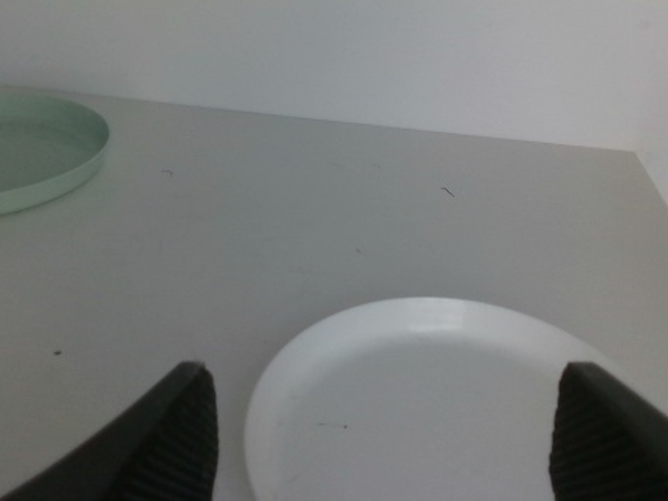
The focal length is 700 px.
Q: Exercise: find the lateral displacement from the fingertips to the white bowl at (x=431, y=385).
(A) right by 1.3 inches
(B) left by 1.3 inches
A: (A) right by 1.3 inches
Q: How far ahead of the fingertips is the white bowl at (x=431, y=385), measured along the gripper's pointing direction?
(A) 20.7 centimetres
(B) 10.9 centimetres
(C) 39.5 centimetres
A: (A) 20.7 centimetres
